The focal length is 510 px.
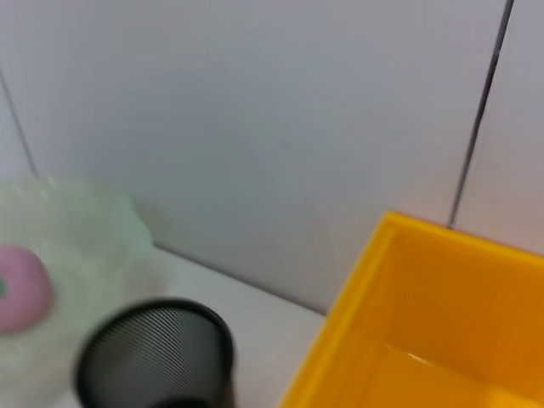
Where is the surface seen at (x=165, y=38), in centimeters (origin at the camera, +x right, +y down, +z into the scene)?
(-7.6, -11.2, 34.9)

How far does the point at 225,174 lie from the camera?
395 mm

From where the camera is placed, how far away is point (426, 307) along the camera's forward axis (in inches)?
13.99

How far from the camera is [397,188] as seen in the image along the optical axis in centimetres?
33.0

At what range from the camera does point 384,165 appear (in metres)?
0.33

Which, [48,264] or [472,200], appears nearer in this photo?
[472,200]

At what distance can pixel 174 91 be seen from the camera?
371 millimetres

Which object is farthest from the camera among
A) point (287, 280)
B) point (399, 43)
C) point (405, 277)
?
point (287, 280)

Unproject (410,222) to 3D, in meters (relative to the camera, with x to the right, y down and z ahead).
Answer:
(0.085, 0.011, 0.330)

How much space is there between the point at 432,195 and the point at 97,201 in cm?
29.8

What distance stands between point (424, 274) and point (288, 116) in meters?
0.14

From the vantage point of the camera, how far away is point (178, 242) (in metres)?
0.47

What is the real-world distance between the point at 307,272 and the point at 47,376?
0.682 feet

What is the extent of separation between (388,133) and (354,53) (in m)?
0.05

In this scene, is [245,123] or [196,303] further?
[245,123]

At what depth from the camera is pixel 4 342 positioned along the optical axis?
0.40 metres

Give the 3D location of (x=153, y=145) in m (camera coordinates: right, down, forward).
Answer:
(-0.100, -0.048, 0.415)

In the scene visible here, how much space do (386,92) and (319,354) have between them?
5.96 inches

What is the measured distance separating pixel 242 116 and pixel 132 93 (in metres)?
0.10

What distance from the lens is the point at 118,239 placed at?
443mm

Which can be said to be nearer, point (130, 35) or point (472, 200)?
point (472, 200)

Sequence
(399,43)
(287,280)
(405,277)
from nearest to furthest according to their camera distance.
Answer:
1. (399,43)
2. (405,277)
3. (287,280)

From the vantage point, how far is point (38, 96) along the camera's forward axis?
44.9cm
